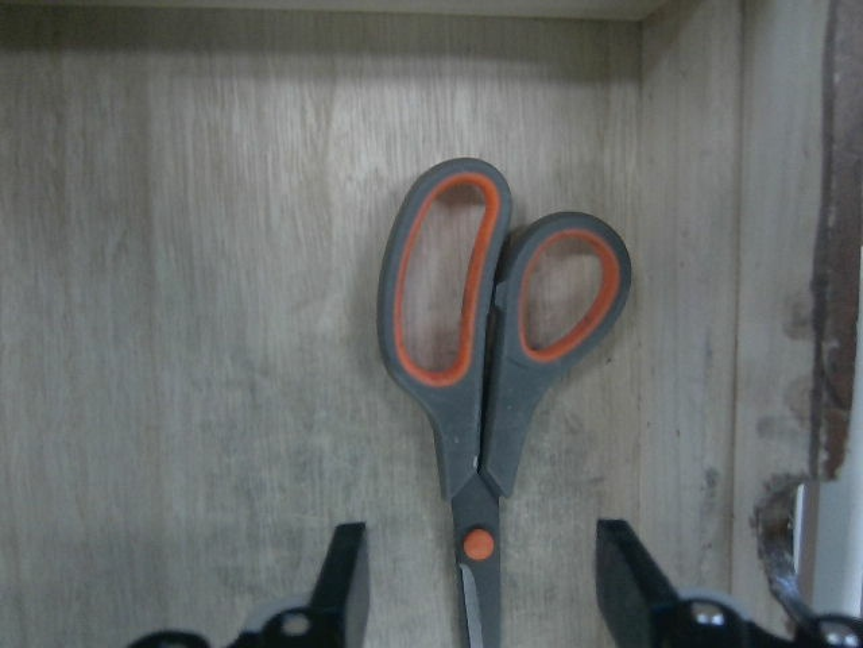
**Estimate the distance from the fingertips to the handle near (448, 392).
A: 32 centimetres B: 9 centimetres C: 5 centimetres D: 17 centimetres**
C: 5 centimetres

